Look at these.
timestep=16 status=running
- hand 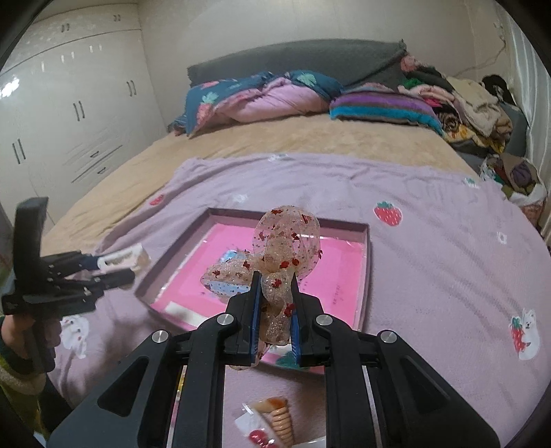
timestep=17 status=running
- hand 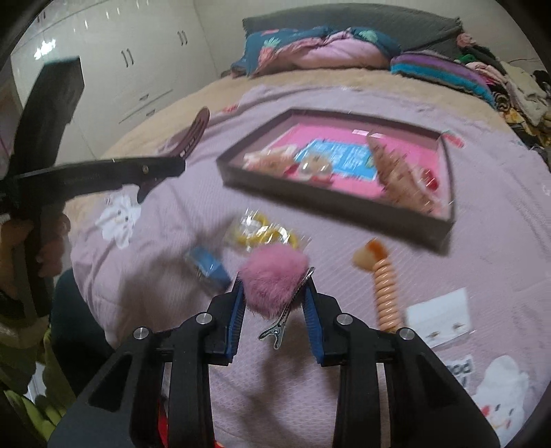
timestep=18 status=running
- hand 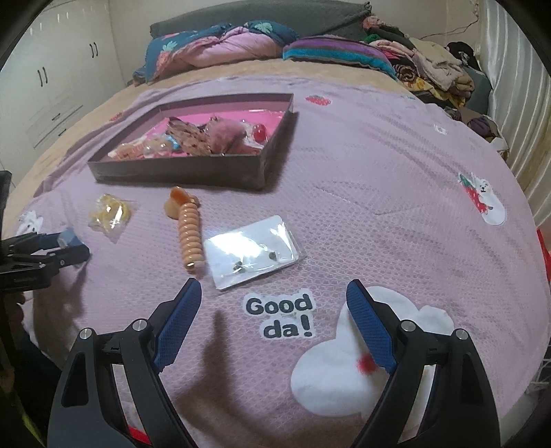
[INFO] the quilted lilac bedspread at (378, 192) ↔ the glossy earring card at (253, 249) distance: 14.1 centimetres
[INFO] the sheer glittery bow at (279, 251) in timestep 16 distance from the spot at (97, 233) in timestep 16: 69.2 centimetres
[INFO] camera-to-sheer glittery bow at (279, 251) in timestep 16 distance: 14.0 centimetres
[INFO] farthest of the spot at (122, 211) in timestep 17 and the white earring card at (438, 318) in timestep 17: The spot at (122, 211) in timestep 17
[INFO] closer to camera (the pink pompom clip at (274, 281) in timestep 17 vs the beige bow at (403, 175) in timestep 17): The pink pompom clip
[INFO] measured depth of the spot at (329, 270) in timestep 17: 18.2 centimetres
